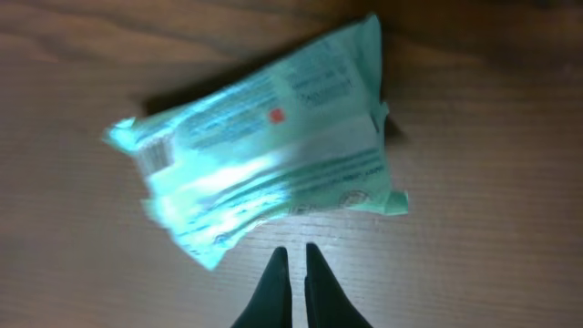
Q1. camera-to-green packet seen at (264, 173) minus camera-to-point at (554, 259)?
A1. Approx. -2.8 cm.

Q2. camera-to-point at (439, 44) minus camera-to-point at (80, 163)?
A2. Approx. -4.5 cm.

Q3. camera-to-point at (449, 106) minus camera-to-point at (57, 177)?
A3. Approx. -4.3 cm.

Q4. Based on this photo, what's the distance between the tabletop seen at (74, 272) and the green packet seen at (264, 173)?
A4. Approx. 17.0 cm.

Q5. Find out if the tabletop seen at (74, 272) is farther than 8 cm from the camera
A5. Yes.

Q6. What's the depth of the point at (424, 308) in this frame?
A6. Approx. 16.2 cm.

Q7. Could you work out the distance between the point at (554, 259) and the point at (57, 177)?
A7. Approx. 27.0 cm.

